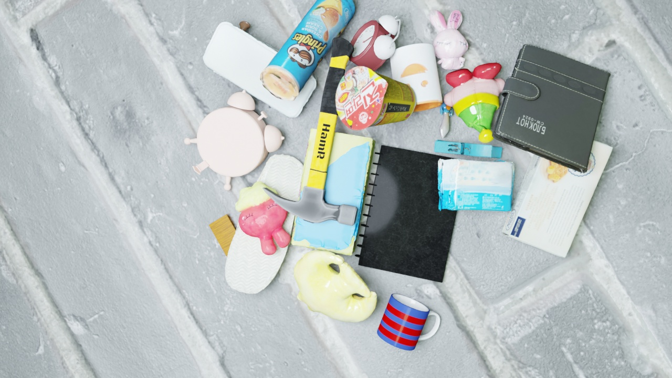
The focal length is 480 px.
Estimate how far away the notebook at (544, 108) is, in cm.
82.2
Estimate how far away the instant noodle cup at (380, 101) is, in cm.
80.3
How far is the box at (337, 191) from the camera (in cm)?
89.6
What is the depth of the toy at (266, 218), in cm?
87.5
